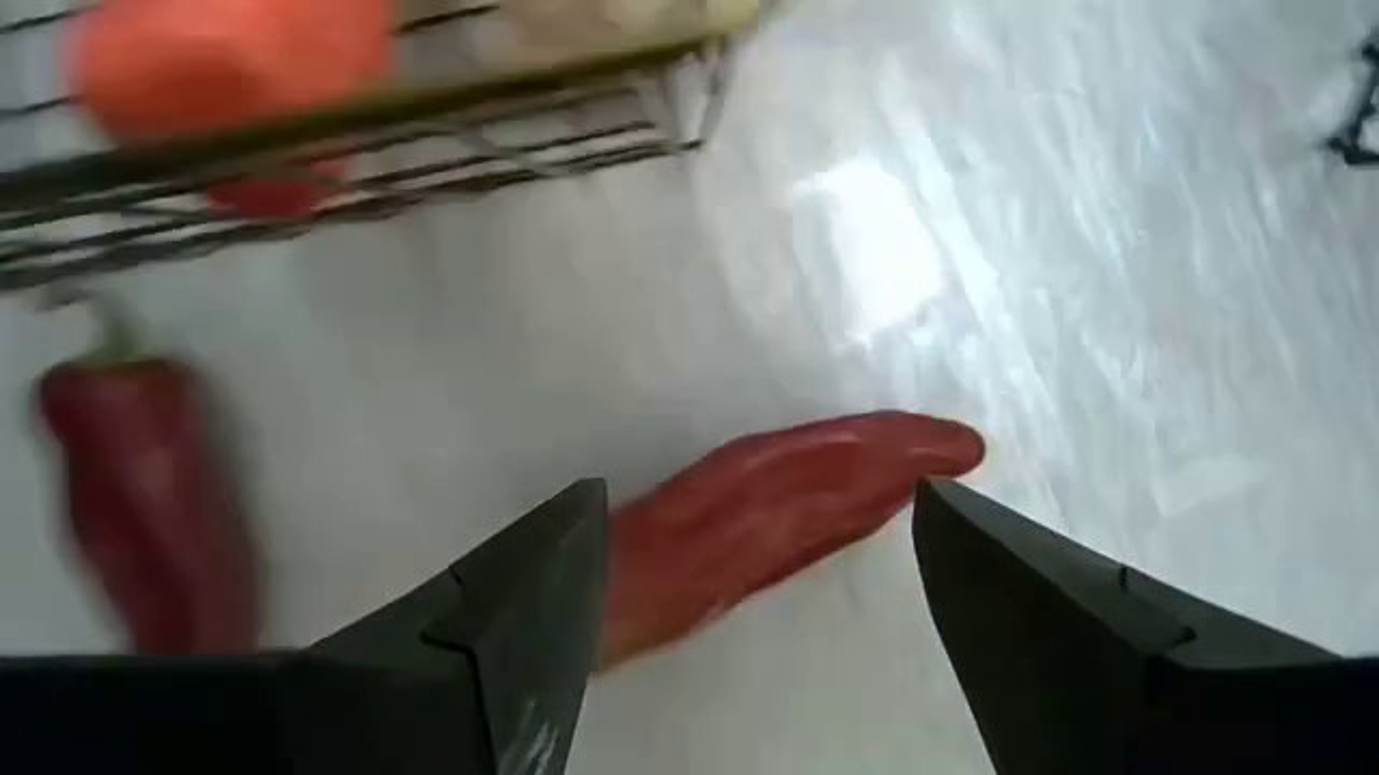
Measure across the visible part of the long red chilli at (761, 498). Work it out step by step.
True size ~ 3.6 cm
Edge pixels: (731, 443), (800, 569)
Apparent size = sqrt((800 - 731)**2 + (569 - 443)**2) = 144 px
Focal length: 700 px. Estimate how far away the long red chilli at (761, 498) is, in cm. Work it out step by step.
Distance from the camera = focal length * true size / apparent size = 700 * 3.6 / 144 = 17.5 cm
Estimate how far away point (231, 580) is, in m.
0.190
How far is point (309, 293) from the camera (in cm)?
21.4
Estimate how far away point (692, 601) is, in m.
0.168
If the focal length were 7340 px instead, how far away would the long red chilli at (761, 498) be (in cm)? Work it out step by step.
Distance from the camera = focal length * true size / apparent size = 7340 * 3.6 / 144 = 183.5 cm
